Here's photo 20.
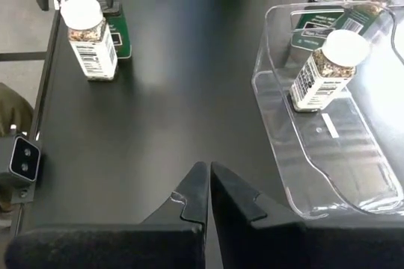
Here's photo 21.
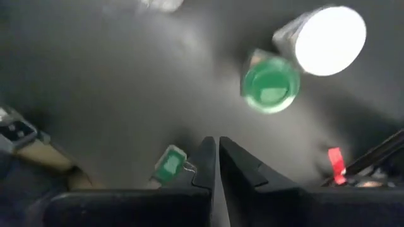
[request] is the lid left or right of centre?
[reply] Right.
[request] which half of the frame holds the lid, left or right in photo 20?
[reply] Right.
